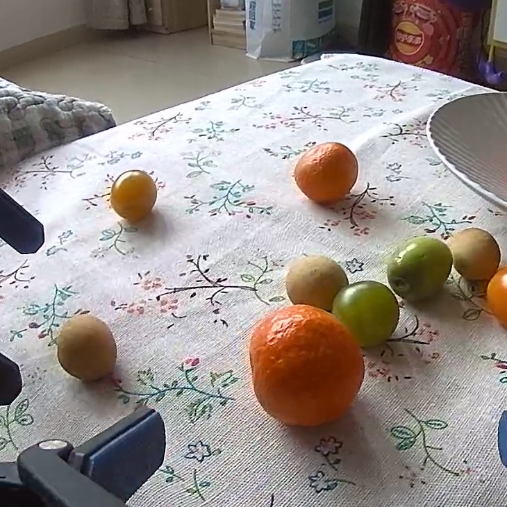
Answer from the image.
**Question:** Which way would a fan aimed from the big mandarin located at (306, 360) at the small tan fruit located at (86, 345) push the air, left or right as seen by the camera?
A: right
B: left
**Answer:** B

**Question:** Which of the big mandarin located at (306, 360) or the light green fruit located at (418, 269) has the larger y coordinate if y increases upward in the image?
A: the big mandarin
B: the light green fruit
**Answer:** B

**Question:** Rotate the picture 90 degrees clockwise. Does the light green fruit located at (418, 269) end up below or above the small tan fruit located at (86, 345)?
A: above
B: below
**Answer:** B

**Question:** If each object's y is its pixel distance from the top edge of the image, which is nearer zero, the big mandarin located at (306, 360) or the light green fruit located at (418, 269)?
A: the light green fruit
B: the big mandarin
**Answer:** A

